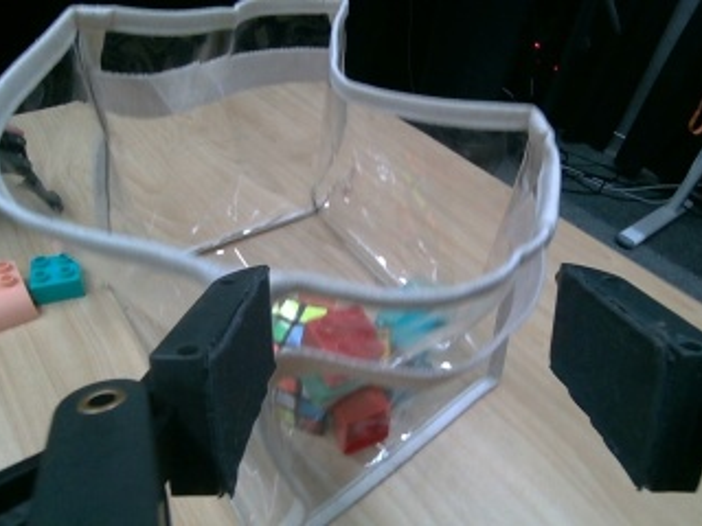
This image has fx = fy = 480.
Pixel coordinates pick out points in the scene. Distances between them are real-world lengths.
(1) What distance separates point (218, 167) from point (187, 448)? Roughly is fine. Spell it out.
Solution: Four hundred seventy-nine millimetres
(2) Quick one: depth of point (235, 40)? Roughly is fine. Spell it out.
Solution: Three hundred eight millimetres
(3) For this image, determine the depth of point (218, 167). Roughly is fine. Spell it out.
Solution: Five hundred fifteen millimetres
